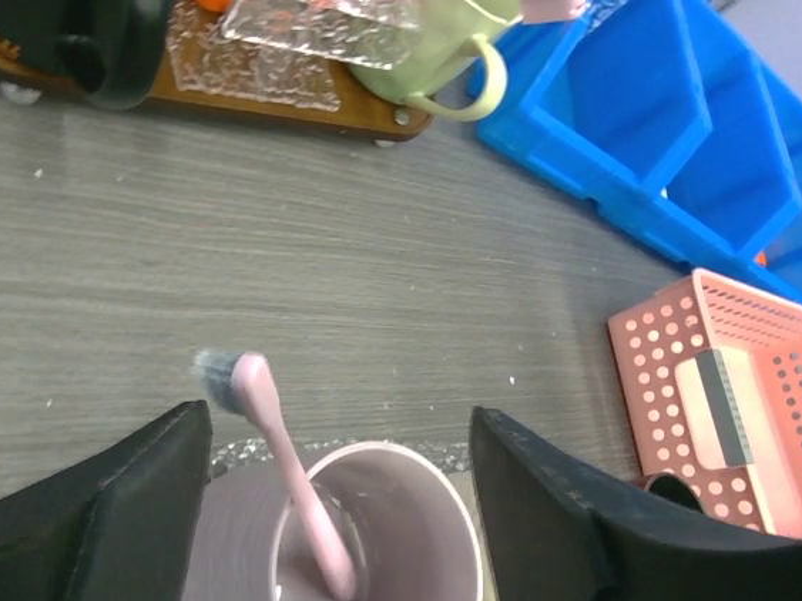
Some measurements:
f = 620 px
The TCP must translate sideways to align with the green mug near column 455, row 43, by 6 cm right.
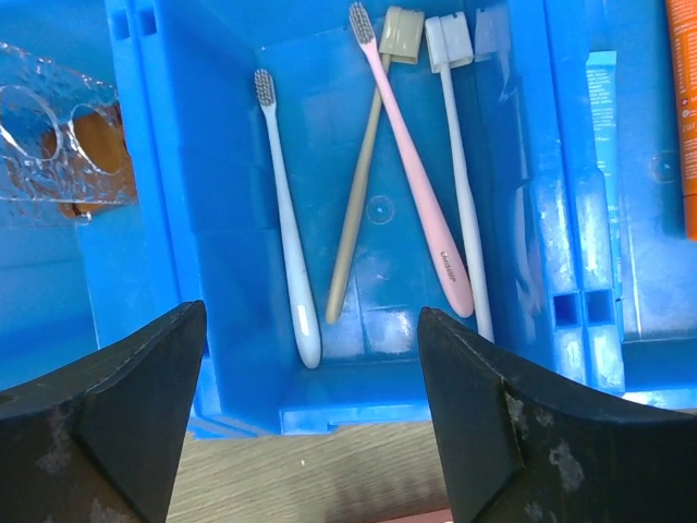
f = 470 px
The TCP must translate sideways to align with the pink toothbrush near column 441, row 244, by 7 cm right.
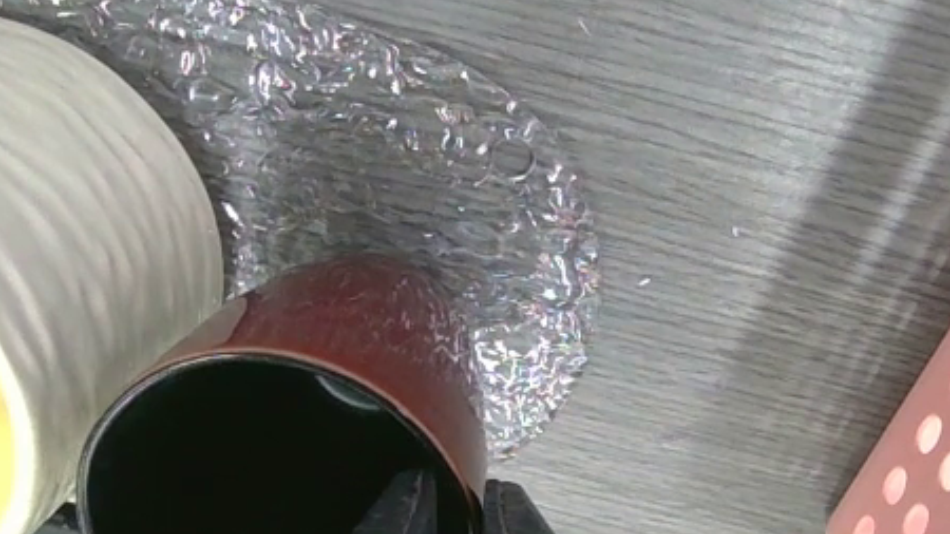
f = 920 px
The TCP must translate sideways to align with the dark red cup near column 201, row 461, by 5 cm left.
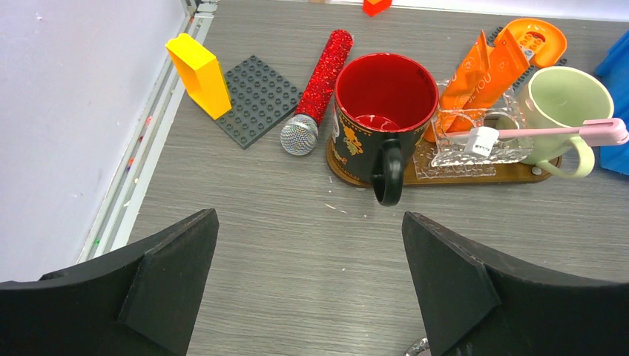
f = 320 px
The TCP must translate sideways to align with the green mug near column 564, row 98, by 30 cm right.
